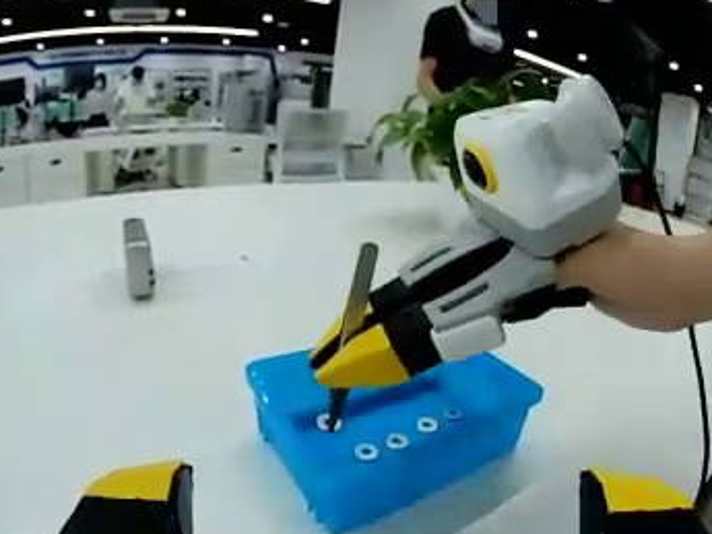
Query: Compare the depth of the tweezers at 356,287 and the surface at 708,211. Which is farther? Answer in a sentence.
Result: That's the surface at 708,211.
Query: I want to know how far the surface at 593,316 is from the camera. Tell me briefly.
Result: 508mm.
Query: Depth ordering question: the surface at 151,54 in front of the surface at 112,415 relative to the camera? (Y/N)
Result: N
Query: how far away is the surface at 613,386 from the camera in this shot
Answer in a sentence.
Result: It's about 356mm away.
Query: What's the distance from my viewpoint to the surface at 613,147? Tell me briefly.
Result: Depth: 167mm.
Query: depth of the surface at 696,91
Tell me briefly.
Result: Close to 3730mm.
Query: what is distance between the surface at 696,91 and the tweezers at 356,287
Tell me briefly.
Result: 5766mm or so.
